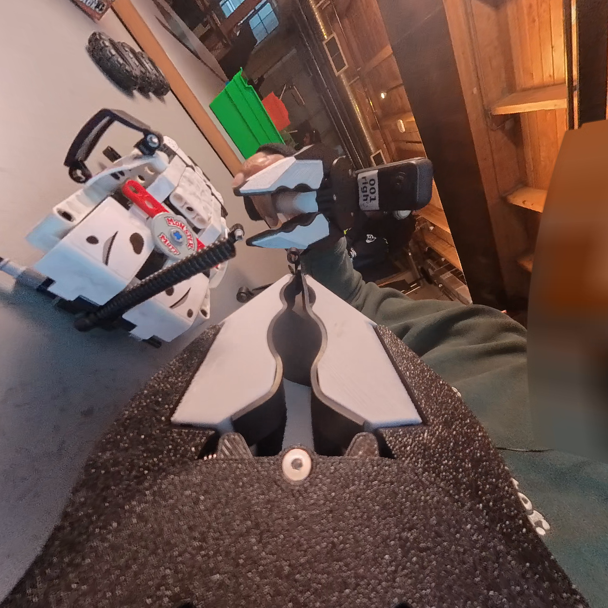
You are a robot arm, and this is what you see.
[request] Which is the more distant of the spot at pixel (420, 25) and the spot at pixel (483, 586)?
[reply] spot at pixel (420, 25)
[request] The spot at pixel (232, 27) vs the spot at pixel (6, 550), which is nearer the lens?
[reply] spot at pixel (6, 550)
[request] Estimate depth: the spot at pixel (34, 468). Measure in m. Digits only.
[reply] 0.10
